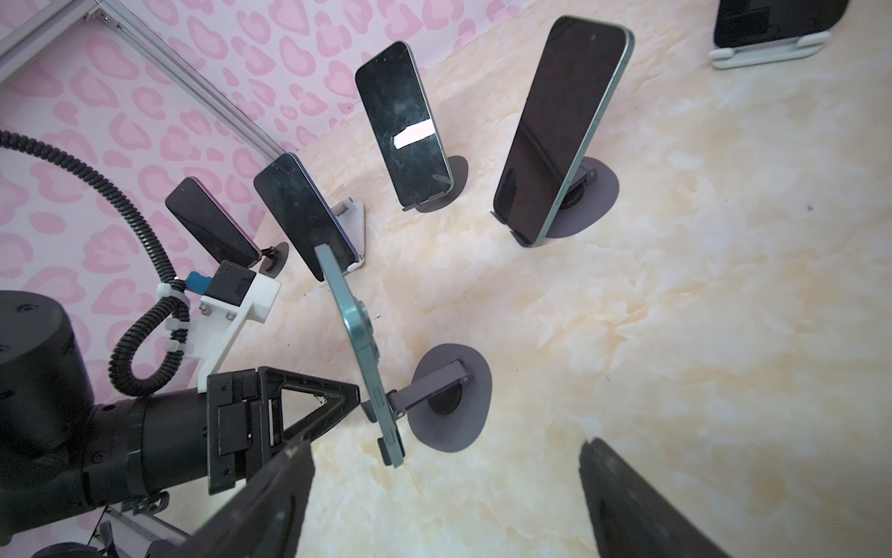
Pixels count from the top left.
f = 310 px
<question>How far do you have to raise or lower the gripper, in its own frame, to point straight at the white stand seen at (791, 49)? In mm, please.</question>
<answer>Shift 127 mm up.</answer>
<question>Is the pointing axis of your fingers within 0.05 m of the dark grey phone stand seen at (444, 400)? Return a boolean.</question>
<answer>false</answer>
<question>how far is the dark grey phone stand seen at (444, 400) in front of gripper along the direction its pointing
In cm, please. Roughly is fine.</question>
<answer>Roughly 13 cm ahead of the tips.</answer>
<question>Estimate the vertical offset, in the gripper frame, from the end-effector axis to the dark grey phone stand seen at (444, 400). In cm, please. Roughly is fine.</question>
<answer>You'd move 12 cm down.</answer>
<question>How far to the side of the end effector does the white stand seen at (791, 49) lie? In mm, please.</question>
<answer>Estimate: 264 mm right.</answer>
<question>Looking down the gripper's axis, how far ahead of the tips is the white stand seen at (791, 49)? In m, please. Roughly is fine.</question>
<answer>0.22 m ahead.</answer>
